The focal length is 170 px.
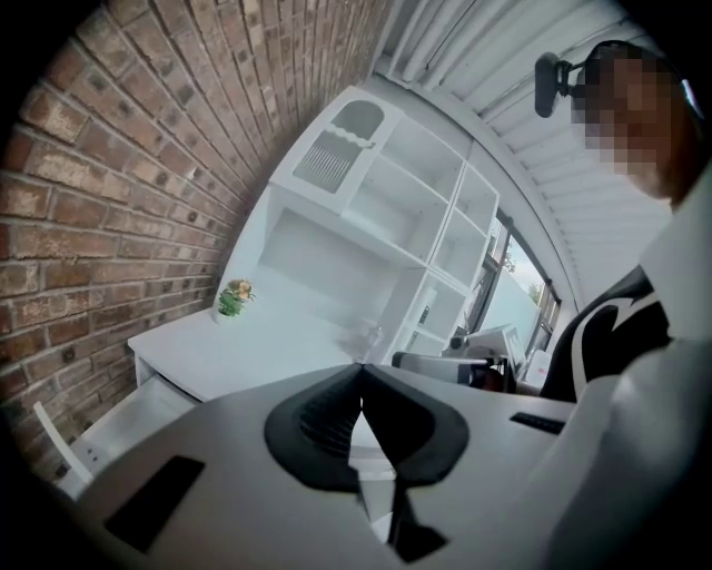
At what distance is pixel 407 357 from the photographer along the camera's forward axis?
0.151 m

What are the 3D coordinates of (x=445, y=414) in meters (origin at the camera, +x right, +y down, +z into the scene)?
(0.035, 0.052, 0.052)

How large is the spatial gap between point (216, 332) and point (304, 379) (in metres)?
0.511

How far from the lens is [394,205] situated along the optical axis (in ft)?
2.811

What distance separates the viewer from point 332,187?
1.844 ft

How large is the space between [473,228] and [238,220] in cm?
111.8

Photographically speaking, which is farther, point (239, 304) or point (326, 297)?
point (326, 297)

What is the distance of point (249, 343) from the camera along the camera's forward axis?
44.9 centimetres

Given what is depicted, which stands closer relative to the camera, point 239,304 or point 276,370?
point 276,370

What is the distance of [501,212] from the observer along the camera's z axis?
156.2 cm

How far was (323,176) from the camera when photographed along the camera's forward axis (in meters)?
0.563

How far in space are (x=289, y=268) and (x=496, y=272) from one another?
6.525ft

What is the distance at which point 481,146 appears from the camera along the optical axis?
1083mm

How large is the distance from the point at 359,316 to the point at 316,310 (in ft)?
0.791

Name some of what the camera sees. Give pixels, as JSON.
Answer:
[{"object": "drawer", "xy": [121, 414]}]

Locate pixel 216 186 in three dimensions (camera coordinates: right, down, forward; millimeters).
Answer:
(-463, -320, 407)

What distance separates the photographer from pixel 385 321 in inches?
31.36

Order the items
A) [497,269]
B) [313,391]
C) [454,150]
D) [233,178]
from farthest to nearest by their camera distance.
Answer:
[497,269] → [454,150] → [233,178] → [313,391]
